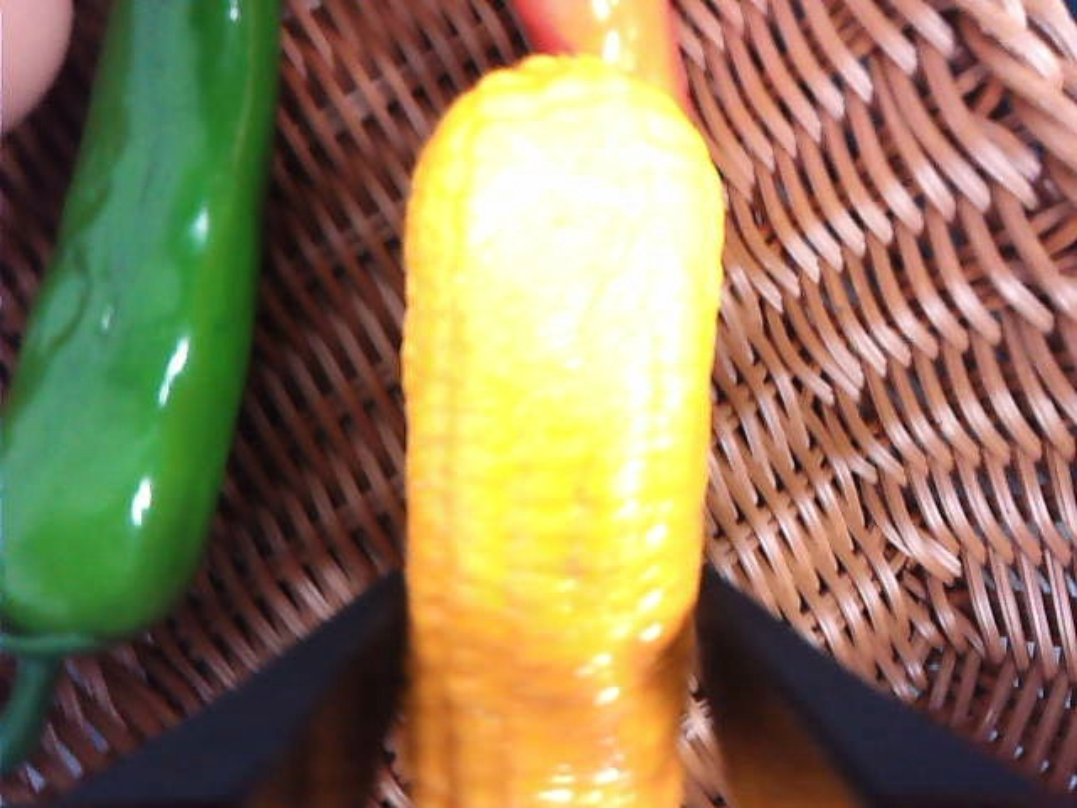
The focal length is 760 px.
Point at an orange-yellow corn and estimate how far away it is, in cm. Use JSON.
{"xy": [556, 372], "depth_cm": 9.4}
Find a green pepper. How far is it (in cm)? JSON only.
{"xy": [137, 337], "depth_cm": 11.7}
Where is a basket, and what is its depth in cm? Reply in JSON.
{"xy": [875, 423], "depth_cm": 15.5}
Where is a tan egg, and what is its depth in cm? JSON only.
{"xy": [26, 51], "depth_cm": 12.1}
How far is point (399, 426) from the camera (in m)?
0.154
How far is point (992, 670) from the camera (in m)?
0.162
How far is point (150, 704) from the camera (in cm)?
15.3
